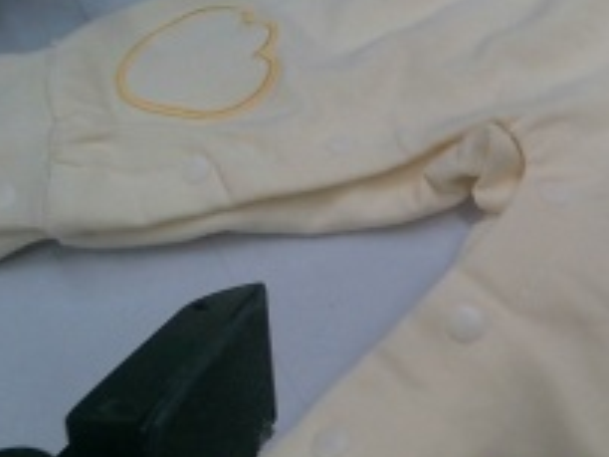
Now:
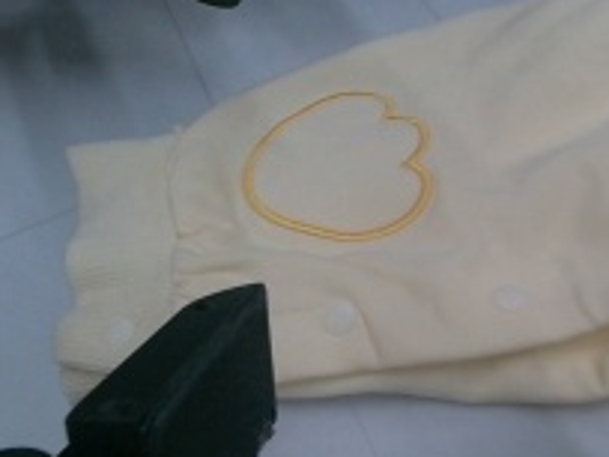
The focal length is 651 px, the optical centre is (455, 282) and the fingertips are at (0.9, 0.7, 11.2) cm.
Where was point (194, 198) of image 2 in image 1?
[69, 90]
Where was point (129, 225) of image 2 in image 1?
[11, 116]
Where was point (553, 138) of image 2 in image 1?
[386, 27]
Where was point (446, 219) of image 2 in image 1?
[289, 92]
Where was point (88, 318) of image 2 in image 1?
out of view
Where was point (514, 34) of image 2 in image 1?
out of view
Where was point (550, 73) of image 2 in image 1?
out of view
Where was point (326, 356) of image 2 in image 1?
[186, 200]
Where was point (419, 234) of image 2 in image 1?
[266, 105]
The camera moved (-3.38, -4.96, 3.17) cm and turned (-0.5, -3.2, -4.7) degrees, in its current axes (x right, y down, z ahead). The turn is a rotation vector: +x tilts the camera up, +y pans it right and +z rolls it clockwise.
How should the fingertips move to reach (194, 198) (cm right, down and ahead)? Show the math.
Match in image 1: (69, 90)
Lens distortion: small
Without the rotation = (69, 90) rotated by (0.5, 3.2, 4.7) degrees = (132, 61)
Parallax in y = 61 - 198 = -137 px
Pixels from centre = 61 - 282 = -221 px
Depth = (focal length · move down - pixels from centre · move ahead) / parallax = (651 · (-4.96) - (-221) · 3.17) / (-137) = (-3228.96 - (-700.57)) / (-137) = -2528.39 / (-137) = 18.5 cm
Right of the camera = (x - centre x) · depth / focal length = (194 - 455) · 18.5 / 651 = -7.4 cm
Down from the camera = (y - centre y) · depth / focal length = (198 - 282) · 18.5 / 651 = -2.4 cm
Offset = (right, down, depth) - fingertips = (-7.4, -2.4, 18.5) - (0.9, 0.7, 11.2) = (-8.3, -3.1, 7.3) cm
Is that point where the fingertips would close? no
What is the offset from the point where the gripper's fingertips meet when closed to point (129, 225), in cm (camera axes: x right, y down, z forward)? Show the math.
Match in image 1: (11, 116)
Lens distortion: small
Without the rotation = (11, 116) rotated by (0.5, 3.2, 4.7) degrees = (76, 83)
Parallax in y = 83 - 225 = -142 px
Pixels from centre = 83 - 282 = -199 px
Depth = (focal length · move down - pixels from centre · move ahead) / parallax = (651 · (-4.96) - (-199) · 3.17) / (-142) = (-3228.96 - (-630.83)) / (-142) = -2598.13 / (-142) = 18.3 cm
Right of the camera = (x - centre x) · depth / focal length = (129 - 455) · 18.3 / 651 = -9.2 cm
Down from the camera = (y - centre y) · depth / focal length = (225 - 282) · 18.3 / 651 = -1.6 cm
Offset = (right, down, depth) - fingertips = (-9.2, -1.6, 18.3) - (0.9, 0.7, 11.2) = (-10.1, -2.3, 7.1) cm
Is that point where the fingertips would close? no
